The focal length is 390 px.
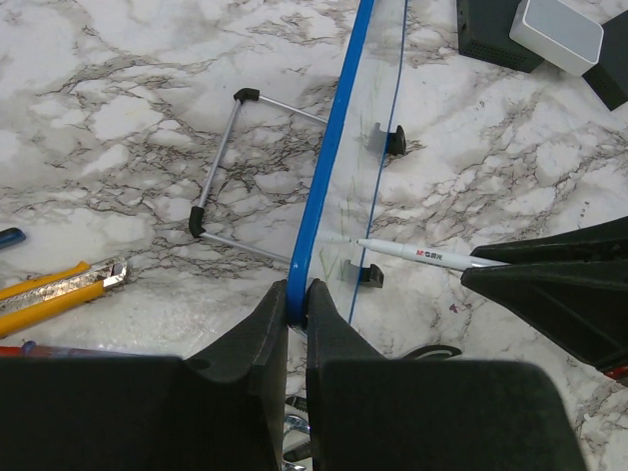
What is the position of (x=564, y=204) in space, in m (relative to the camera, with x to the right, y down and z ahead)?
(0.283, -0.035, 0.436)

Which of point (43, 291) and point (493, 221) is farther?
point (493, 221)

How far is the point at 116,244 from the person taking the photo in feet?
1.034

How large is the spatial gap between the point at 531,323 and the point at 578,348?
2.5 cm

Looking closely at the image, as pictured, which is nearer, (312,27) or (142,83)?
(142,83)

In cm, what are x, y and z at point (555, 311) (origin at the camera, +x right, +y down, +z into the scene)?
(12.9, 4.0, 20.4)

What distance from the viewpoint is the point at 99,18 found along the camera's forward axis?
37.0cm

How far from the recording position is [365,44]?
160mm

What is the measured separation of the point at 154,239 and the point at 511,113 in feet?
1.363

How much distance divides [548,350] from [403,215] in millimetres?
195

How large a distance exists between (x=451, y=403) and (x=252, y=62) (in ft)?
1.360

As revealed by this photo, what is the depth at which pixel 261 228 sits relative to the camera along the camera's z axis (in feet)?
1.137

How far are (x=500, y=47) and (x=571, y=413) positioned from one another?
1.307ft

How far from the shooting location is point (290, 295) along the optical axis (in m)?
0.126

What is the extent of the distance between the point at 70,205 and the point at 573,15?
1.891ft

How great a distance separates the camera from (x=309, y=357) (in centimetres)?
8.1

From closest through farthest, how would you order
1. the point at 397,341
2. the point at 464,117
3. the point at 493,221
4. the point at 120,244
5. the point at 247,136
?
the point at 120,244
the point at 397,341
the point at 247,136
the point at 493,221
the point at 464,117

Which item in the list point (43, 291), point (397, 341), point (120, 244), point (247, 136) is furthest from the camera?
point (247, 136)

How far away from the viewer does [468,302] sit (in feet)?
1.223

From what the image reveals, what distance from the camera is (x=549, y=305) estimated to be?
20.4cm

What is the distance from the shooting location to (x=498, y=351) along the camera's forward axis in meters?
0.365

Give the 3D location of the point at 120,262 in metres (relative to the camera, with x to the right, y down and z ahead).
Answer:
(-0.154, 0.021, 0.310)

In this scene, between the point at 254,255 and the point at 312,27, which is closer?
the point at 254,255
